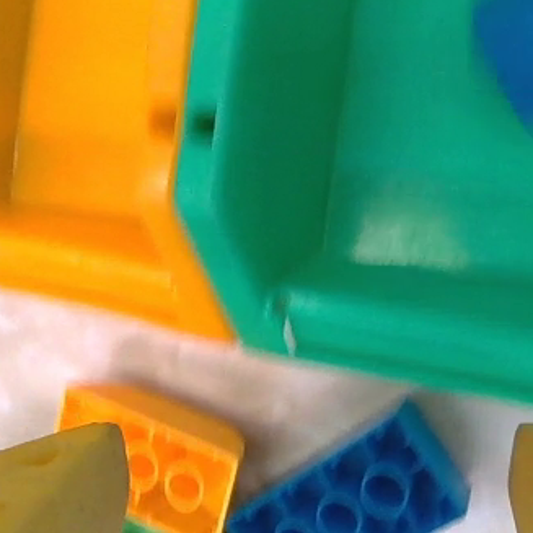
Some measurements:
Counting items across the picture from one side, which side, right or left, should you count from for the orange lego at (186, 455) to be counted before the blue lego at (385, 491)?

left

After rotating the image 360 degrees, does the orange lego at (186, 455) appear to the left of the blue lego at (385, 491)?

yes

